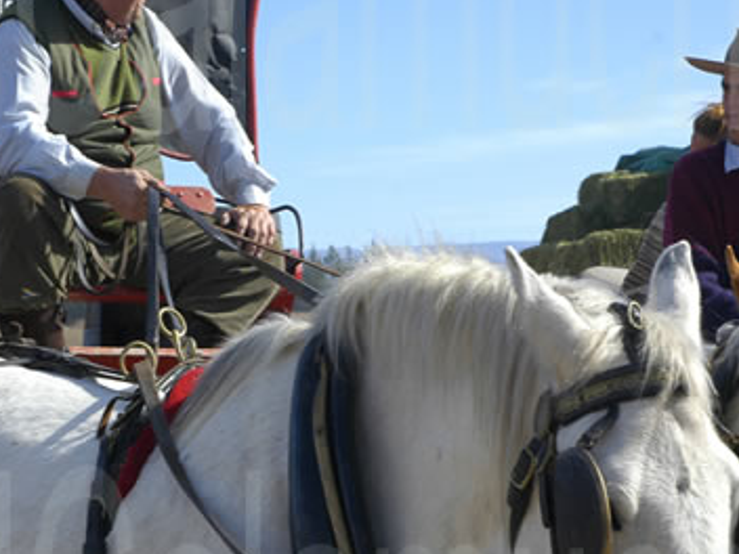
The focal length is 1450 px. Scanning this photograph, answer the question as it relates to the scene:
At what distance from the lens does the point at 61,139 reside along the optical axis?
388cm

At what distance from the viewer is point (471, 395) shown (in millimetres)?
2425

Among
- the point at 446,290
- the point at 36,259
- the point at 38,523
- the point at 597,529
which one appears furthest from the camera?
the point at 36,259

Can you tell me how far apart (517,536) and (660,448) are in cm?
28

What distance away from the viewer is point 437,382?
8.12 feet

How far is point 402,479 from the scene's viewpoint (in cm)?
251

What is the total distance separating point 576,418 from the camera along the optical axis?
2239 mm

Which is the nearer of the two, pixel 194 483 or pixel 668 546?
pixel 668 546

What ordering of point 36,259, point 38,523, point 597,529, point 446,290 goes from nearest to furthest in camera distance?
point 597,529
point 446,290
point 38,523
point 36,259

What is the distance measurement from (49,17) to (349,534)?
224cm

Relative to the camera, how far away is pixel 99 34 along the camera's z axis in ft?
13.9

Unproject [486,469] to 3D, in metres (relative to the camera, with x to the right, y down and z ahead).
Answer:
(0.19, 0.32, 2.39)

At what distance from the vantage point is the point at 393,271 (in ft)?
8.57

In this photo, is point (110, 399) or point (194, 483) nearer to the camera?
point (194, 483)

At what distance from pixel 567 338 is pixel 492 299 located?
0.19 m

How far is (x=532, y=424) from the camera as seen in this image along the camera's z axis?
2.35 metres

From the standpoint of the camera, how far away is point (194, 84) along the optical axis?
470cm

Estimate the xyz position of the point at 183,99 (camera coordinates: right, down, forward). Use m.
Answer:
(-0.60, -0.58, 4.69)

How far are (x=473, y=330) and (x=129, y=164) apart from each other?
6.98ft

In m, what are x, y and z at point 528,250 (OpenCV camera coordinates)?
(1.77, -0.29, 16.23)

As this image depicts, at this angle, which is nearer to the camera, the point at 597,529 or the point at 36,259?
the point at 597,529

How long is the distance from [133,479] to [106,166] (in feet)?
4.92

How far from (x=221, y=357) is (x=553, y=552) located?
3.16 ft
